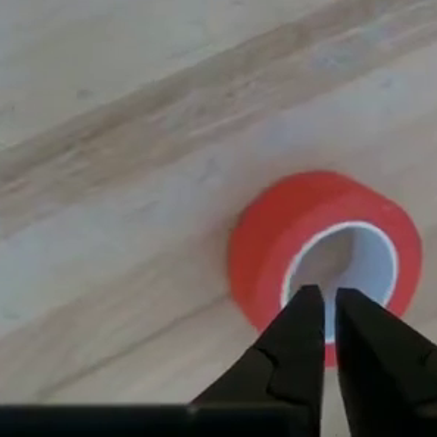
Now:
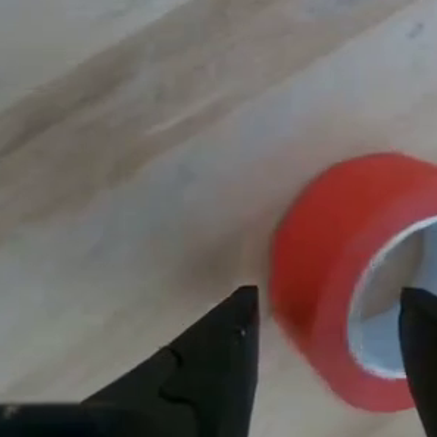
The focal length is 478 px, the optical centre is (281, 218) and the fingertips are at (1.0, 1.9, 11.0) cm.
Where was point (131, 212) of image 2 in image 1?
[170, 188]
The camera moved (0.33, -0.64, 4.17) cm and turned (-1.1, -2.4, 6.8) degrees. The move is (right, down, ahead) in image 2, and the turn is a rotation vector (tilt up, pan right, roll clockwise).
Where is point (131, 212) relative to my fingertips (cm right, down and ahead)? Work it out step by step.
In image 1: (170, 188)
Lens distortion: small
Corrected for the turn = (170, 188) rotated by (1.1, 2.4, -6.8) degrees = (187, 191)
Shift in x = 187 - 131 = 56 px
Pixels from centre = 187 - 281 = -94 px
Depth = (focal length * move right - pixels from centre * move ahead) / shift = (478 * 0.33 - (-94) * 4.17) / 56 = (157.74 - (-391.98)) / 56 = 549.72 / 56 = 9.8 cm
Right of the camera = (x - centre x) * depth / focal length = (131 - 281) * 9.8 / 478 = -3.1 cm
Down from the camera = (y - centre y) * depth / focal length = (212 - 218) * 9.8 / 478 = -0.1 cm
From the fingertips = (right, down, depth) - fingertips = (-3.1, -0.1, 9.8) - (1.0, 1.9, 11.0) = (-4.1, -2.0, -1.2) cm
Between the fingers? no
